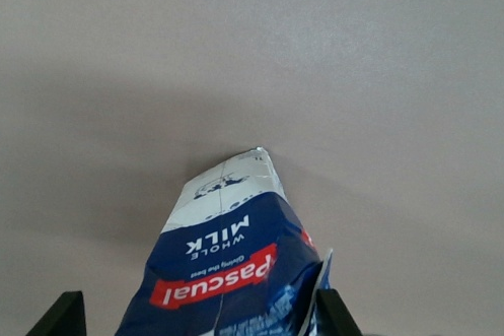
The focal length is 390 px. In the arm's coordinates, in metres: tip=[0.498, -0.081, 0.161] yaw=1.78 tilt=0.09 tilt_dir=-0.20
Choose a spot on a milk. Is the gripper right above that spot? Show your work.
Milk: at (224, 253)
Spot straight below the gripper: (200, 295)
Error right in the picture ≈ 0.009 m
Error up in the picture ≈ 0.010 m
Picture right, in the arm's axes = (cos(yaw), sin(yaw)) = (cos(1.78), sin(1.78)) = (-0.208, 0.978)
Picture up, in the arm's axes = (-sin(yaw), cos(yaw)) = (-0.978, -0.208)
Move = error right * picture right + error up * picture up = 0.009 * (-0.208, 0.978) + 0.010 * (-0.978, -0.208) = (-0.012, 0.007) m
New position = tip + move = (0.498, -0.081) + (-0.012, 0.007) = (0.486, -0.074) m
Distance to move = sqrt((-0.012)^2 + 0.007^2) = 0.014 m
Lined up (within 0.02 m)? 0.014 < 0.02, so yes
